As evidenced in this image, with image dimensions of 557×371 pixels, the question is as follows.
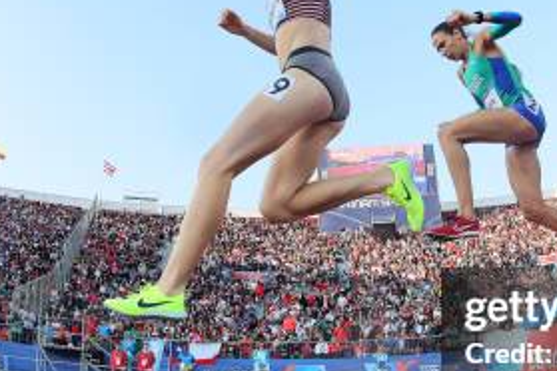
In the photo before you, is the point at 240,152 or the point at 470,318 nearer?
the point at 240,152

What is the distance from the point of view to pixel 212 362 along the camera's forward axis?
61.6ft

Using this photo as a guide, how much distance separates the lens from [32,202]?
3381cm

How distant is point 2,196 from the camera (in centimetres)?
3339

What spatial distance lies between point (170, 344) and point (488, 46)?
591 inches

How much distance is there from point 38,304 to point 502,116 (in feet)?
53.4

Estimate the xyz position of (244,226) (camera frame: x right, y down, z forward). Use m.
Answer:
(-1.75, 2.24, 35.25)

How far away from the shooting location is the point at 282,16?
3625 millimetres

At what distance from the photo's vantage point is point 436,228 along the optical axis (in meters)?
5.05

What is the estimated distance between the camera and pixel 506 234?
31828 millimetres

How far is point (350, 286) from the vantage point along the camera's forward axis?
91.1 ft

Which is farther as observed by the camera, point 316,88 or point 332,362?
point 332,362

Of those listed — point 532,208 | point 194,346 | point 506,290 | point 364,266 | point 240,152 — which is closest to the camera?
point 240,152

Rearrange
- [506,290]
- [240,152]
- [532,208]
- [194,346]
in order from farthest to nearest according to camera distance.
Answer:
[506,290] > [194,346] > [532,208] > [240,152]

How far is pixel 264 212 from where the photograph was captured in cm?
396

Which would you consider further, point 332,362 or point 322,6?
point 332,362

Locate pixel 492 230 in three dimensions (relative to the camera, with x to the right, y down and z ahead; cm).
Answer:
(1126, 237, 3289)

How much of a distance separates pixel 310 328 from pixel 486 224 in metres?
15.0

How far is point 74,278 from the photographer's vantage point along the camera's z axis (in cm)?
2639

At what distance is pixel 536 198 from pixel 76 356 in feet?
51.5

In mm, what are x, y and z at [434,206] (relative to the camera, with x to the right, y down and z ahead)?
(8093, 1093, 32611)

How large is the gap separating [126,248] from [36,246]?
3.85 meters

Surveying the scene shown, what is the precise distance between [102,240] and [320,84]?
95.7 ft
